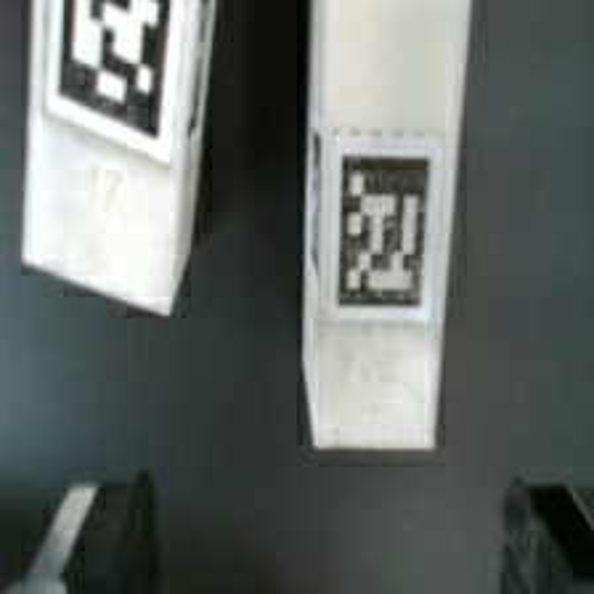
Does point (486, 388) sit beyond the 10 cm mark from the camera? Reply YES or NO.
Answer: YES
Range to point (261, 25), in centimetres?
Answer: 11.1 cm
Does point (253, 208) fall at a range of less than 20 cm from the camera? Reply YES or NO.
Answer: YES
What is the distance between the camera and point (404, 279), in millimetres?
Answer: 96 mm
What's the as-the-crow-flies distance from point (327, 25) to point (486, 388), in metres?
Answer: 0.091 m
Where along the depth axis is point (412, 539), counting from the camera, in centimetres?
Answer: 14.6 cm
